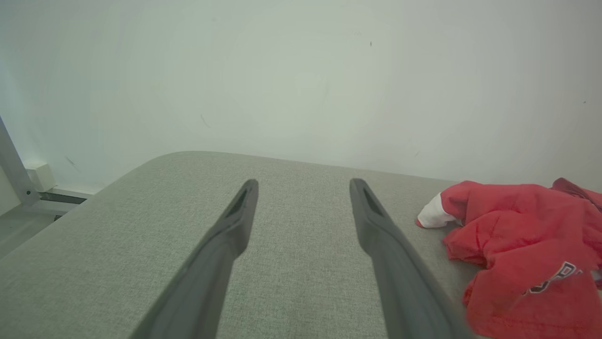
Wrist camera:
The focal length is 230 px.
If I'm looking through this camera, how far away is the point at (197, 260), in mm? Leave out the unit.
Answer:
68
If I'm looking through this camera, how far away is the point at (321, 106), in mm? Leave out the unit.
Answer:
578
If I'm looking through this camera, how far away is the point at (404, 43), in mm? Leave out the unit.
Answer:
504
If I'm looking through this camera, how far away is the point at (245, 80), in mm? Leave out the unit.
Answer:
563
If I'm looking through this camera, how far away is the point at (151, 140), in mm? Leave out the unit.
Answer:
646
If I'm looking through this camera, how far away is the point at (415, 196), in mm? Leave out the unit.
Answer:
380
